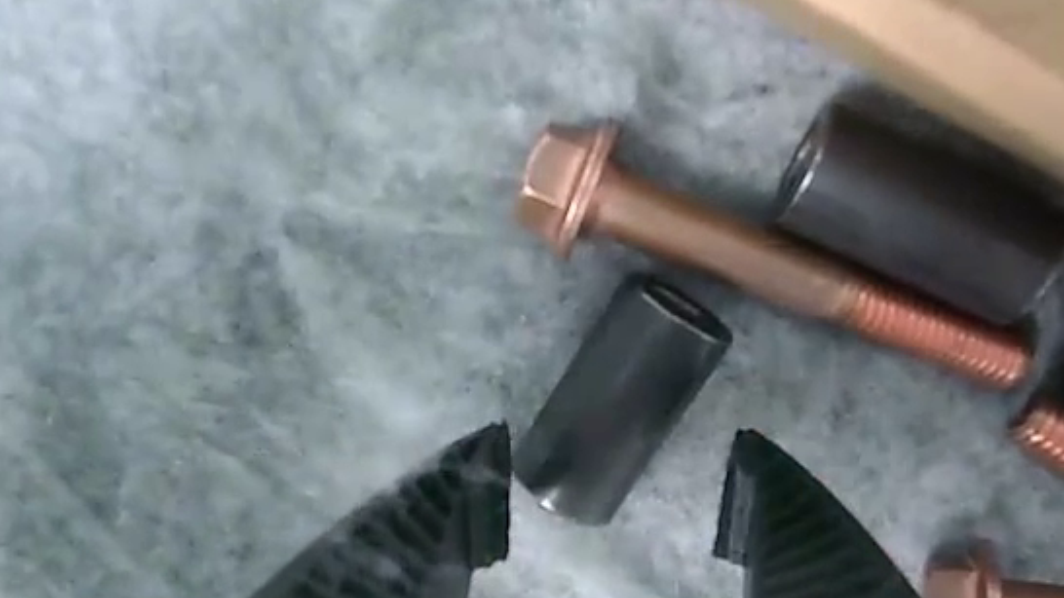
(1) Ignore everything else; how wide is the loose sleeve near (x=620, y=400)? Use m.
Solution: 0.017 m
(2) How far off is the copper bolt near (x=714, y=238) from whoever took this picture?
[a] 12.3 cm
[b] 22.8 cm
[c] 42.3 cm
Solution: a
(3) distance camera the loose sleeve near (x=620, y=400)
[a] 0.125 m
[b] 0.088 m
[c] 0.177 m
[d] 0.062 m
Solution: a
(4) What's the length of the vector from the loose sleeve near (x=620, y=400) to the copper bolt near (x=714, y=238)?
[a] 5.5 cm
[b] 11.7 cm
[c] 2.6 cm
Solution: c
